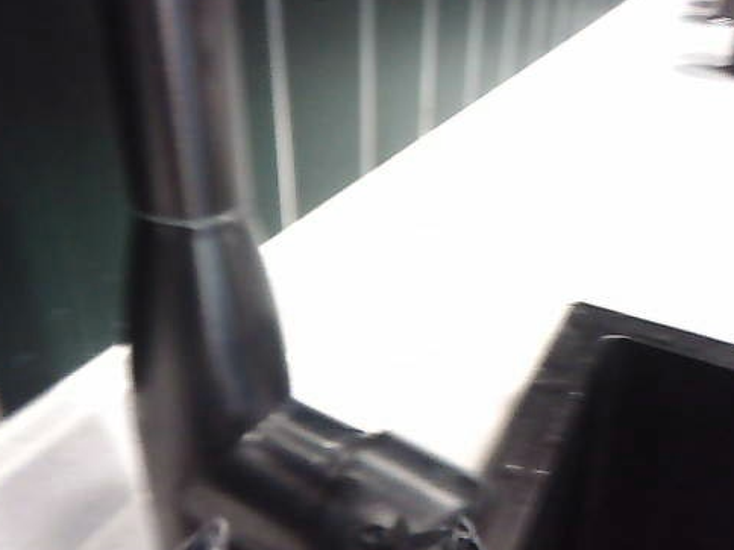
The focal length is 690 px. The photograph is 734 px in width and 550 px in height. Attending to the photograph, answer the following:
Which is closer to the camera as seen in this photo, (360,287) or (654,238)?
(360,287)

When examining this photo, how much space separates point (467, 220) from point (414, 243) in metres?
0.05

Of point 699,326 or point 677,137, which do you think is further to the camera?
point 677,137

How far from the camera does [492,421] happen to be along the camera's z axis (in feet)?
0.98

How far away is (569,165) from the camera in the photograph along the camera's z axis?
541 millimetres

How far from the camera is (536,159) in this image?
21.73 inches

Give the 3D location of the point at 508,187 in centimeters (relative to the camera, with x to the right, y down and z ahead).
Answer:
(10.5, -6.5, 50.5)

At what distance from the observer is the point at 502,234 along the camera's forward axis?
44.5cm

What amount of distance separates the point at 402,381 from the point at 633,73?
0.60 m

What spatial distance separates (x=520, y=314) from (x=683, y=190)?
0.714ft

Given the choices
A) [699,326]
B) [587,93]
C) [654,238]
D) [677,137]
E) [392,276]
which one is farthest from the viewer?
[587,93]

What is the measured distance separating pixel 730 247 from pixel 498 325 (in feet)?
0.59

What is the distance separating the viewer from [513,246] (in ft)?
1.42

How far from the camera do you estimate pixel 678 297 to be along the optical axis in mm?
378

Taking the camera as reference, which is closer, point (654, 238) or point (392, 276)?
point (392, 276)

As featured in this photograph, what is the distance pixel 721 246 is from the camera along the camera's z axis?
1.406 ft

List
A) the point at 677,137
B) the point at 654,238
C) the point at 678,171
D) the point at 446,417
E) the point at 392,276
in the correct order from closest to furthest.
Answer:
the point at 446,417
the point at 392,276
the point at 654,238
the point at 678,171
the point at 677,137

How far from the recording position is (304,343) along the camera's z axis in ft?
1.14

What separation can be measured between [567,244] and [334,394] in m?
0.20

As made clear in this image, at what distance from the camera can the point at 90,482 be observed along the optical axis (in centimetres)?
24.8

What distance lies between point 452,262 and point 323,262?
0.255 ft

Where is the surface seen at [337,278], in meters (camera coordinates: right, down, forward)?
(-0.017, 0.002, 0.392)

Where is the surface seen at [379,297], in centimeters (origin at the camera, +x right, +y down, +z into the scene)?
(0.7, 1.3, 38.1)
